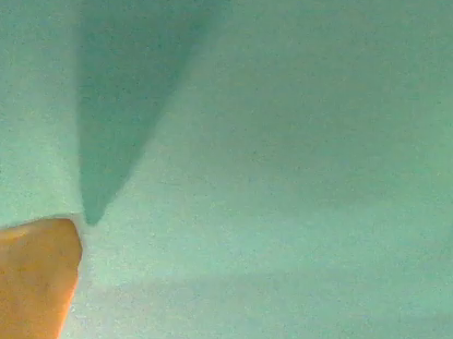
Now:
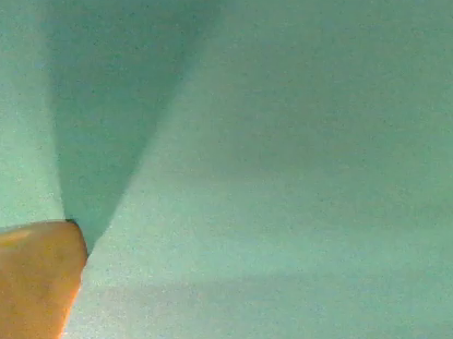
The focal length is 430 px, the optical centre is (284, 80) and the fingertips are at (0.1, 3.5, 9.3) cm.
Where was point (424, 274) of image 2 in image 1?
[419, 271]
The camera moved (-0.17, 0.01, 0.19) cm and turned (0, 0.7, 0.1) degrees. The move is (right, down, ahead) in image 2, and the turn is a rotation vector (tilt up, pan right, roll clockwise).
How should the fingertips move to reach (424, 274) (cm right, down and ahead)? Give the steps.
In image 1: (419, 271)
Lens distortion: small
Without the rotation = (419, 271) rotated by (0, -0.7, -0.1) degrees = (414, 270)
Shift in x = 414 − 424 = -10 px
Pixels from centre = 414 − 284 = 130 px
Depth = (focal length × move right − pixels from centre × move ahead) / shift = (430 × (-0.17) − 130 × 0.19) / (-10) = (-73.1 − 24.7) / (-10) = -97.8 / (-10) = 9.8 cm
Right of the camera = (x − centre x) × depth / focal length = (424 − 284) × 9.8 / 430 = 3.2 cm
Down from the camera = (y − centre y) × depth / focal length = (274 − 80) × 9.8 / 430 = 4.4 cm
From the fingertips = (right, down, depth) − fingertips = (3.2, 4.4, 9.8) − (0.1, 3.5, 9.3) = (3.1, 0.9, 0.5) cm
Between the fingers? maybe
